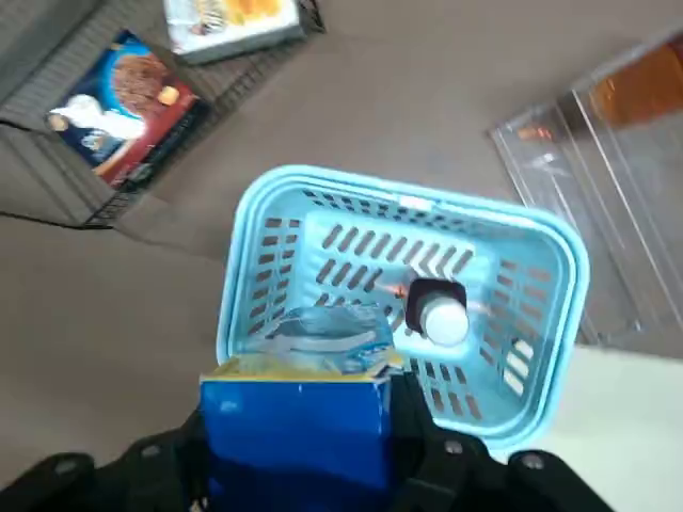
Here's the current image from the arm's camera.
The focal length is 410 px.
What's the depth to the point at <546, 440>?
Around 0.554 metres.
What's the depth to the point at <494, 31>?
Around 0.513 metres.
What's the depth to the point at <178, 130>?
Around 0.511 metres.
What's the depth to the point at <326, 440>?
Around 0.111 metres.
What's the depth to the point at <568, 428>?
Around 0.550 metres.
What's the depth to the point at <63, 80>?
Around 0.559 metres.
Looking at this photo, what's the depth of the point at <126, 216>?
That's 0.573 metres.
